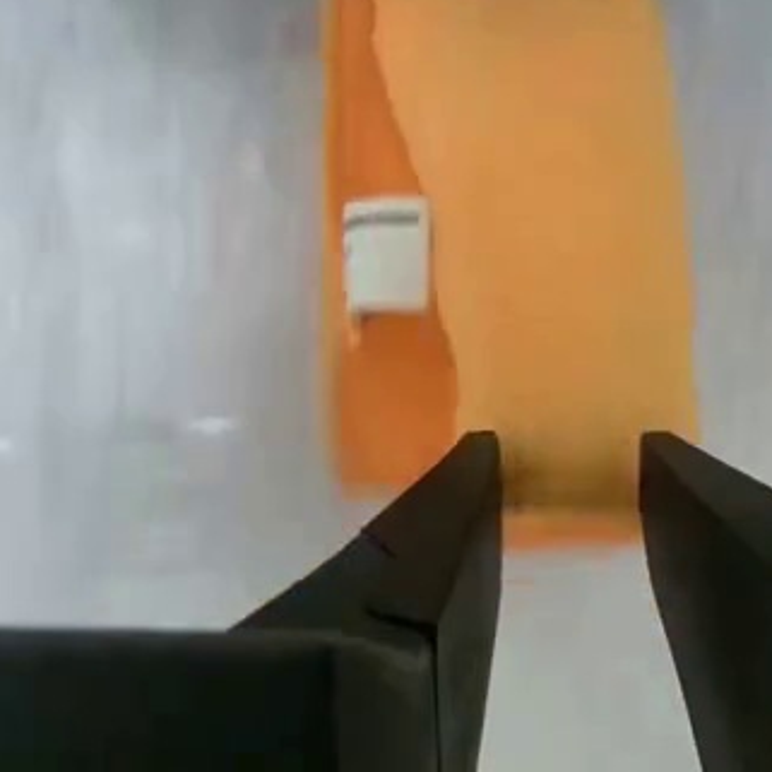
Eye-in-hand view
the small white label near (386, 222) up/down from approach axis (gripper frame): up 3 cm
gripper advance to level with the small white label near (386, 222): 4 cm
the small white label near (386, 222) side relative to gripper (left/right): left
